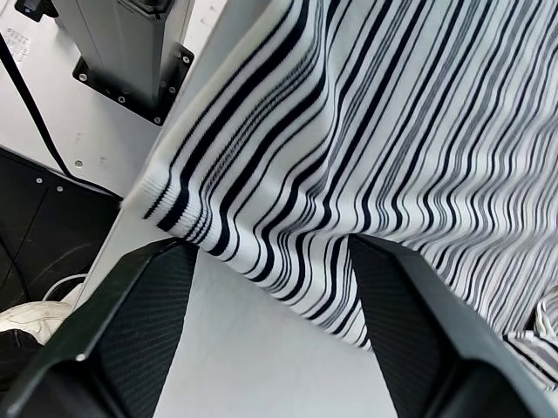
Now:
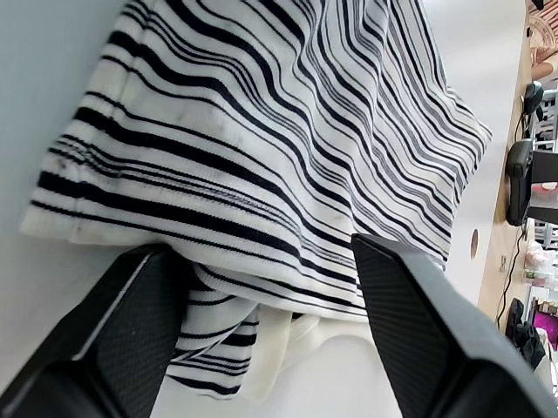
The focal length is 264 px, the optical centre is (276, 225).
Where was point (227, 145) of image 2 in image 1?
moved
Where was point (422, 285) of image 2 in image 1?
on the gripper
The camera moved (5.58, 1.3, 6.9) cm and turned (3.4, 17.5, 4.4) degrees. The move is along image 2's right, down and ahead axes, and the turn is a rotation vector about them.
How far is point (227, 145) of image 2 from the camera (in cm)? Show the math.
In image 1: it moved, so can't triangulate
Estimated depth: about 7.9 cm
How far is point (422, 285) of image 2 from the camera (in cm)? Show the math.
In image 1: it moves with the camera, so can't triangulate
Estimated depth: about 6.1 cm
